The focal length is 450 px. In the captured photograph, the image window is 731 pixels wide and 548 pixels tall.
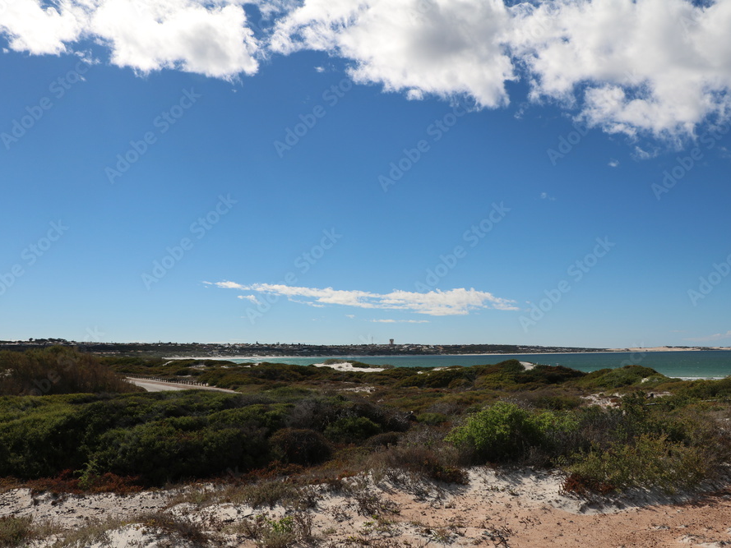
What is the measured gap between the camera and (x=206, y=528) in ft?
25.3

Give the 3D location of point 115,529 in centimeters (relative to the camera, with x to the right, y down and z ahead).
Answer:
(-418, 429, 750)

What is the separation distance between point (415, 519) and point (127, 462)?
9.17m

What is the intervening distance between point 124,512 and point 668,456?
12.4 m

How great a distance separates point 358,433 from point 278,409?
3.28m

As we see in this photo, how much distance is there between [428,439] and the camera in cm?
1303

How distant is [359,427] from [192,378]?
37296 mm

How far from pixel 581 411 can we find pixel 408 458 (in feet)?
20.7

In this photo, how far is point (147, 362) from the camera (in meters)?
67.3

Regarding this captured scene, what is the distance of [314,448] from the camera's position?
1459cm

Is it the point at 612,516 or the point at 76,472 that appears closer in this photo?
the point at 612,516

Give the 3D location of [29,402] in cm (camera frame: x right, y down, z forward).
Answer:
(-1366, 528, 1826)

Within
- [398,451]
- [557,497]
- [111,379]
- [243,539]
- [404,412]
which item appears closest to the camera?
[243,539]

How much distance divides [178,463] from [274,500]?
556 cm

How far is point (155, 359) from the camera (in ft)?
242

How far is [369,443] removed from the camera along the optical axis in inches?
602

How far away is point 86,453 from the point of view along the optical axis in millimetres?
13773

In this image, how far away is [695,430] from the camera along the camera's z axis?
11.6 metres

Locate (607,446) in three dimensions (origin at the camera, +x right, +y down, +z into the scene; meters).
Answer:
(5.95, 4.27, 10.92)

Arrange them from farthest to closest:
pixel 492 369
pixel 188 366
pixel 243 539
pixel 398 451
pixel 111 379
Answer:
pixel 188 366, pixel 492 369, pixel 111 379, pixel 398 451, pixel 243 539

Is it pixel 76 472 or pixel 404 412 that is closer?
pixel 76 472

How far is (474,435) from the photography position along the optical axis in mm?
11460

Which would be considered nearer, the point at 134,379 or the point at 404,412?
the point at 404,412
